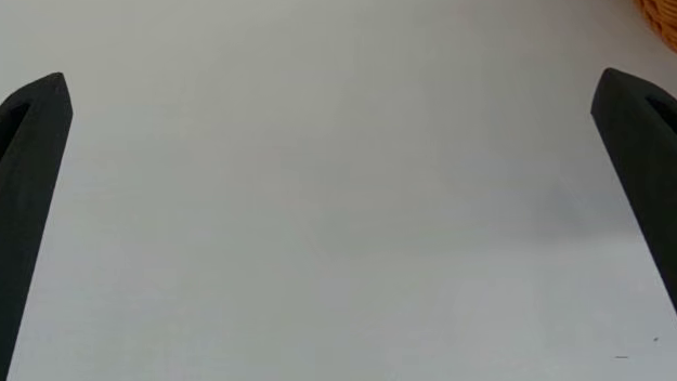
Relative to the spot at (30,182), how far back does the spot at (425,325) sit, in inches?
8.4
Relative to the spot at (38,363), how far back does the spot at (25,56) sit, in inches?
5.4
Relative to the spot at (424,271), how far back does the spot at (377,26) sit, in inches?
4.4
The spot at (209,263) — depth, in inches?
13.2
